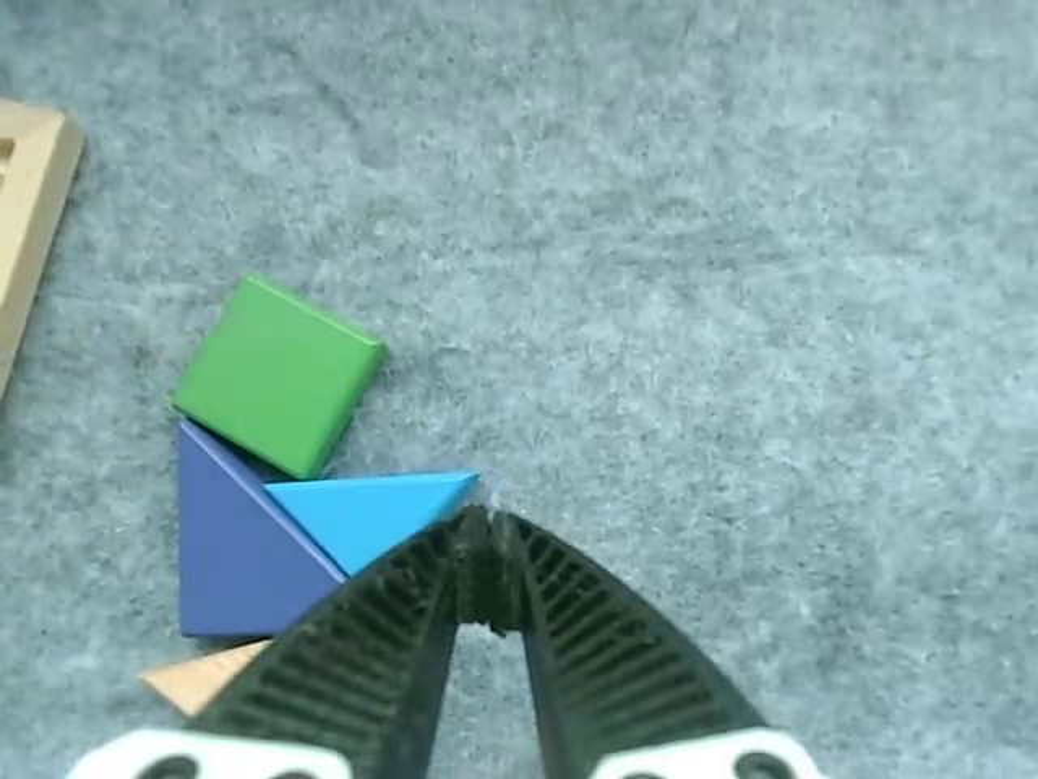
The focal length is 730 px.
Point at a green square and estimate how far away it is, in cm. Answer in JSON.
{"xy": [278, 372], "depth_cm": 16.1}
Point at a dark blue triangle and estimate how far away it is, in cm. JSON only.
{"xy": [224, 552], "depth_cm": 15.7}
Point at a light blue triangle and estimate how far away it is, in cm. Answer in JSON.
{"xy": [365, 510], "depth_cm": 15.5}
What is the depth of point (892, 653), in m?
0.158
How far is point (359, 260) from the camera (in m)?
0.173
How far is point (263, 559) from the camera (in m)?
0.156
